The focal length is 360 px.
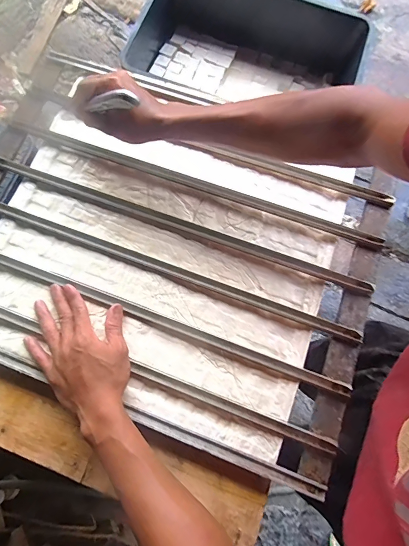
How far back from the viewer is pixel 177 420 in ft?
1.487

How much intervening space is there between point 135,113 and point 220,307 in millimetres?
276

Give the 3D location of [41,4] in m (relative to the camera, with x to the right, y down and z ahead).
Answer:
(-0.835, -1.374, 1.698)

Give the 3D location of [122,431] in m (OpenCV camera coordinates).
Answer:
(-0.090, 0.173, 0.391)

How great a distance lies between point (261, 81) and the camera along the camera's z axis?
1.167 m

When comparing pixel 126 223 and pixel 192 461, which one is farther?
pixel 126 223

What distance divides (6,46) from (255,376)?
1.997m

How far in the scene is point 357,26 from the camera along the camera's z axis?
1101mm

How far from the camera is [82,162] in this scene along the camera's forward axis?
1.744 ft

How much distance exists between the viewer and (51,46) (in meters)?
1.631

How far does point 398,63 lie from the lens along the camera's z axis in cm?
178.9

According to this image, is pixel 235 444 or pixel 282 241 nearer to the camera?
pixel 235 444

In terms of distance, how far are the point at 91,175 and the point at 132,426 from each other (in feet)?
1.174

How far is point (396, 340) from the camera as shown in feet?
1.983

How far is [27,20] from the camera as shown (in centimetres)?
168.2

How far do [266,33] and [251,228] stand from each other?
38.80 inches

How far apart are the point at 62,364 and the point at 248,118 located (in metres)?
0.367

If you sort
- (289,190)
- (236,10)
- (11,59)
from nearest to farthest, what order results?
1. (289,190)
2. (236,10)
3. (11,59)

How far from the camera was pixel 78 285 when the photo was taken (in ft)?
1.579

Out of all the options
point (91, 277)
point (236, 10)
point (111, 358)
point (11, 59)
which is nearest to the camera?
point (111, 358)

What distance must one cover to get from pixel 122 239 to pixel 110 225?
29 mm

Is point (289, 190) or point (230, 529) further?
point (289, 190)

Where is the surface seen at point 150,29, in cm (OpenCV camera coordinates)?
(-18.2, -80.7, 113.3)
